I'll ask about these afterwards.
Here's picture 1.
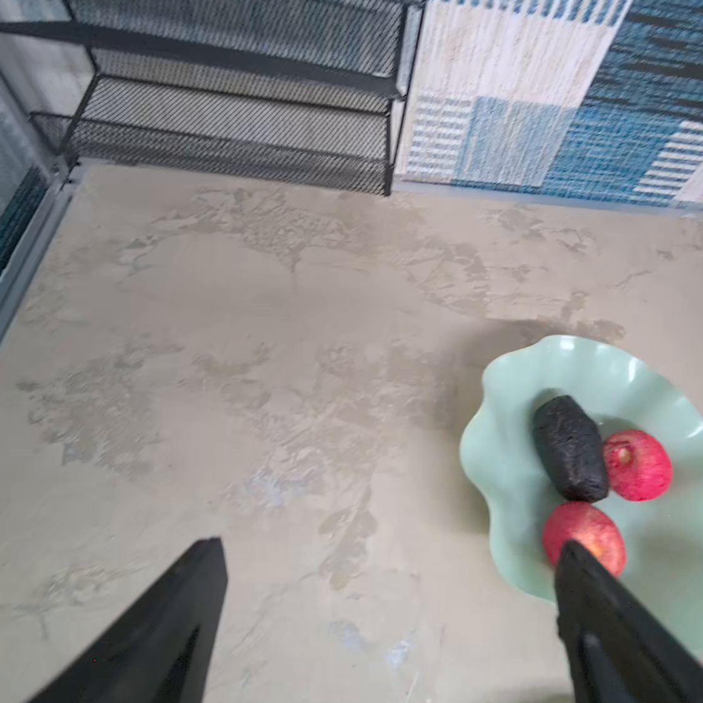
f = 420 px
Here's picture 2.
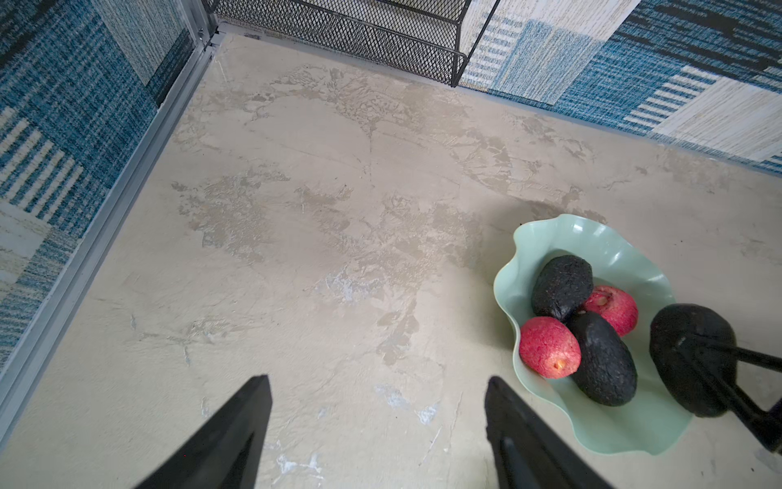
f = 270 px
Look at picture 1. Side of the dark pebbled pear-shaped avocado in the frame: right.
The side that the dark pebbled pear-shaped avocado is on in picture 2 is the right.
